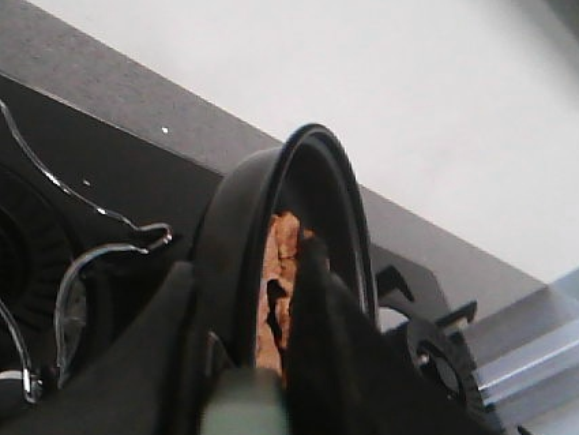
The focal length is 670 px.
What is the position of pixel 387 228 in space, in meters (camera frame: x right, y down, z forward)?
(0.118, 0.013, 0.812)

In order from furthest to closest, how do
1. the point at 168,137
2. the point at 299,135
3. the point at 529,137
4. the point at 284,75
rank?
the point at 529,137 > the point at 284,75 > the point at 168,137 > the point at 299,135

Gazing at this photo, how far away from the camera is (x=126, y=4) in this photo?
20.86 inches

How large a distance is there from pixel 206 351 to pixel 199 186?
458 mm

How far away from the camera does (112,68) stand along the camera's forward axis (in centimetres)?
55.6

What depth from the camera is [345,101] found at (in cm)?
68.5

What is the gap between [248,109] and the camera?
0.665m

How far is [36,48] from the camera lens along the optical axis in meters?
0.491

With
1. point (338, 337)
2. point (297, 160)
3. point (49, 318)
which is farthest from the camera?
point (49, 318)

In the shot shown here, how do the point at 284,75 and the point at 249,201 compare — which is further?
the point at 284,75

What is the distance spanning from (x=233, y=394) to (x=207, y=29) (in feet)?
1.677

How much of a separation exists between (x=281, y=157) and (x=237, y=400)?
0.328ft

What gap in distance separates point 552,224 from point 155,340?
100.1cm

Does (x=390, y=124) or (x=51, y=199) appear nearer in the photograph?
(x=51, y=199)

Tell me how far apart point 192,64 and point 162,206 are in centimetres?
16.1

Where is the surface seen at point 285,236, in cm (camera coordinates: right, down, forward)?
(-0.1, 0.7, 23.7)

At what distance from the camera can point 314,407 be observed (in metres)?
0.097

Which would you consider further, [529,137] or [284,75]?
[529,137]

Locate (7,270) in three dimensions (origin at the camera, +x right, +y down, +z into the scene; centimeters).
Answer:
(-14.0, 2.6, 33.1)

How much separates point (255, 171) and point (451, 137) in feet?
2.064

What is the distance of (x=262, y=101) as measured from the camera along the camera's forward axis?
658 millimetres

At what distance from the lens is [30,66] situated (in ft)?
1.564

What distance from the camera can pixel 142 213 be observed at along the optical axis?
19.03 inches
